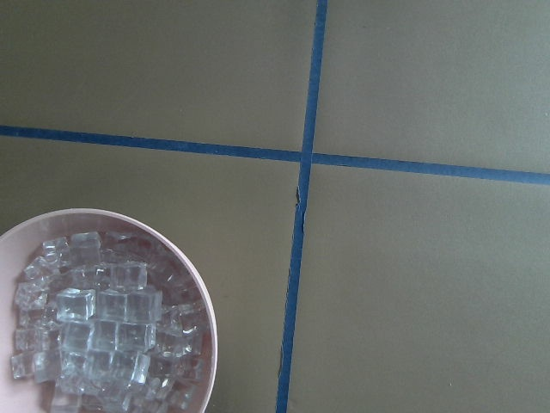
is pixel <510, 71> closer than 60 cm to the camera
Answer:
yes
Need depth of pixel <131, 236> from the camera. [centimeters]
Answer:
34
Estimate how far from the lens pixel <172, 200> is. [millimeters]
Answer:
388
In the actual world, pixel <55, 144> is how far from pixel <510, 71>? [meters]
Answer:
0.45
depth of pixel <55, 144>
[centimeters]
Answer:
40
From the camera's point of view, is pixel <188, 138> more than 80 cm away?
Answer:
no
